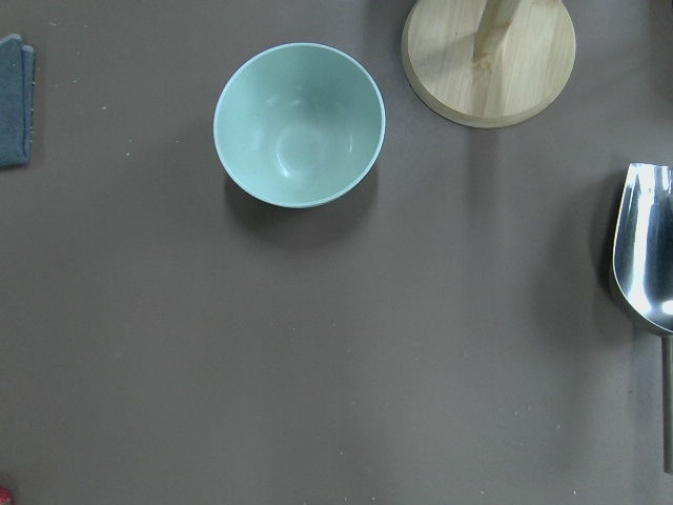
1. how far away is the spot at pixel x=53, y=59 from the spot at pixel x=243, y=28
(Unit: cm) Reply in plain English.
Around 18.7 centimetres.
2. What's the distance to the spot at pixel x=243, y=28 from the camera position? (Unit: cm) Reply in plain English.
45.6 centimetres from the camera.
3. Looking at this photo, what's the depth of the spot at pixel x=507, y=316? (Unit: cm) Reply in plain English.
The spot at pixel x=507, y=316 sits about 39.9 centimetres away.
4. Depth estimate for the spot at pixel x=321, y=264, please. (Unit: cm) Reply in plain English.
About 41.7 centimetres from the camera.
